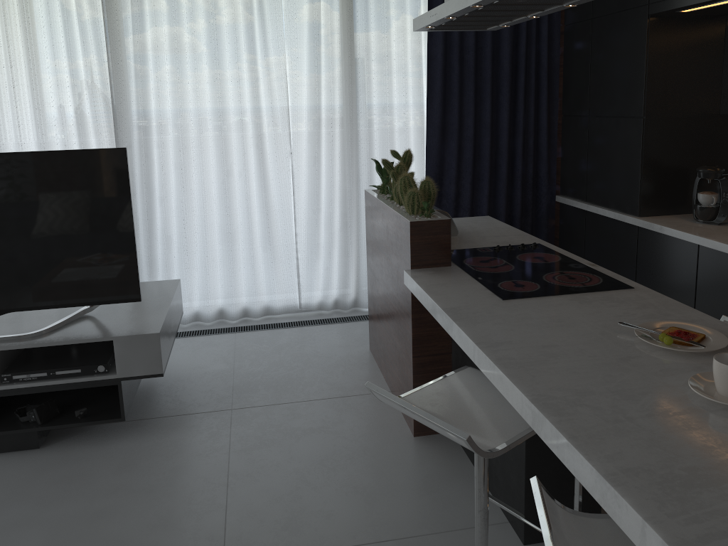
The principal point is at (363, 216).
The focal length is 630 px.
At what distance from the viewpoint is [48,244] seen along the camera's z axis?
2.76 m

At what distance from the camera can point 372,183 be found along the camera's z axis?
14.3ft

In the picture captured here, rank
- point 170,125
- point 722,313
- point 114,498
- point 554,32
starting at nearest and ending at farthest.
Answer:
point 114,498, point 722,313, point 170,125, point 554,32

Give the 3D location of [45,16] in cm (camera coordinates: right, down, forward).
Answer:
(-195, -123, 385)

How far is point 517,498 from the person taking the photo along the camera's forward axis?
2.10m

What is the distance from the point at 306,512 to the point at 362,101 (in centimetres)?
270

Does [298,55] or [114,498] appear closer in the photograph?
[114,498]

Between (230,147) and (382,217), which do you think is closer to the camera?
(382,217)

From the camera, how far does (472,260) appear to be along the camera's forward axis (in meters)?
2.72

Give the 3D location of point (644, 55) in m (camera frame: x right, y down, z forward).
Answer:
(1.53, -0.88, 3.43)

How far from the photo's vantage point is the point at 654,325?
6.10ft

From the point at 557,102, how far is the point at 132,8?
9.43 ft

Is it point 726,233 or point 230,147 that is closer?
point 726,233

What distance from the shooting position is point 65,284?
280 centimetres

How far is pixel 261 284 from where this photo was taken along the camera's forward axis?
4.33 metres

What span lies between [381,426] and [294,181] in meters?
1.89

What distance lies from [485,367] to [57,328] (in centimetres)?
201

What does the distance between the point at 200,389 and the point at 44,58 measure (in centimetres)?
227

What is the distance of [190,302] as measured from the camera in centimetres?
424

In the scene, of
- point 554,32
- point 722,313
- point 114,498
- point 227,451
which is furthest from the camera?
point 554,32

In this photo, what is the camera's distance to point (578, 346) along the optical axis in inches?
69.2

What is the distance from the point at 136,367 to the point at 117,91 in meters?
1.96

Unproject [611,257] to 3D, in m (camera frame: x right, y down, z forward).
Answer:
(1.53, 0.25, 3.87)
